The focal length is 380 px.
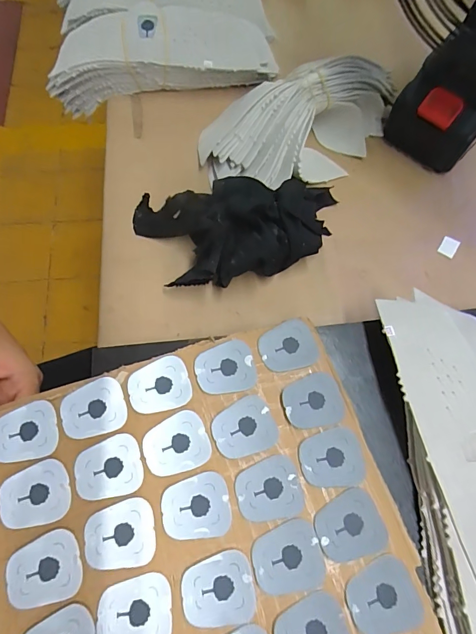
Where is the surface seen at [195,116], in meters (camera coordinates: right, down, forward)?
(-0.041, -0.193, 0.371)

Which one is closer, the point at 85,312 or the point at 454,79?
the point at 454,79

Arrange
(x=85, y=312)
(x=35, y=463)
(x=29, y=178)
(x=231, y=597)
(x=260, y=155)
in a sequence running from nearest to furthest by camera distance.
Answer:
(x=231, y=597) → (x=35, y=463) → (x=260, y=155) → (x=85, y=312) → (x=29, y=178)

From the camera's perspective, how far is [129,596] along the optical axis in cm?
20.7

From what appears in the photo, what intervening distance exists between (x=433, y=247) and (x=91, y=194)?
3.645 feet

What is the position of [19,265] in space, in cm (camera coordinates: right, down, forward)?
(-64.7, -15.3, 113.6)

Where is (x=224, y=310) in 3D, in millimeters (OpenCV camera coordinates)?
(-10, -5, 300)

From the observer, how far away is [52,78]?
358mm

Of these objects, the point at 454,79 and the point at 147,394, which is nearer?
the point at 147,394

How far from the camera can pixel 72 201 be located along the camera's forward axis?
3.899 feet

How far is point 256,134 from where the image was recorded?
1.039 ft

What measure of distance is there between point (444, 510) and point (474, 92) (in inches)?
12.10

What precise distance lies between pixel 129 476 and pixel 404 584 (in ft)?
0.547

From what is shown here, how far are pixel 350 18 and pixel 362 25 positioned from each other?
0.025 metres

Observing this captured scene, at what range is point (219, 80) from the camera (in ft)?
1.216

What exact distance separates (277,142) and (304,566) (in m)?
0.303

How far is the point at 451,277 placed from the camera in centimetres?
31.9

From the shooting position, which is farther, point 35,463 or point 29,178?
point 29,178

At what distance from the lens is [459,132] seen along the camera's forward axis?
319 mm

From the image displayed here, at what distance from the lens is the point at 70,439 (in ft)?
0.768

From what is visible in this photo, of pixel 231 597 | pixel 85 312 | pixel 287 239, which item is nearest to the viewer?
pixel 231 597

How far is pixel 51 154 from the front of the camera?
4.291 ft

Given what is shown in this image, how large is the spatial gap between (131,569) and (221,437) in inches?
3.32
